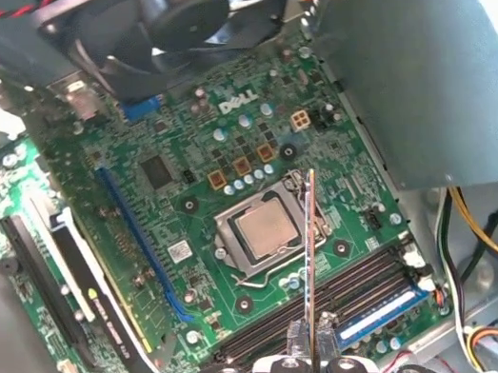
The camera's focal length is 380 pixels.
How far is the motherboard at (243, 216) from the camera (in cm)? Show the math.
Physical size ≈ 24.9 cm
Edge pixels: (4, 272), (385, 183)
Size in the image = sqrt((385 - 4)^2 + (272 - 183)^2) = 391 px
Depth = focal length * physical size / size in the image = 380 * 24.9 / 391 = 24.2 cm
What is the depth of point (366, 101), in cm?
24.8
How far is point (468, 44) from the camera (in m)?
0.140
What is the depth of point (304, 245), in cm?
25.1
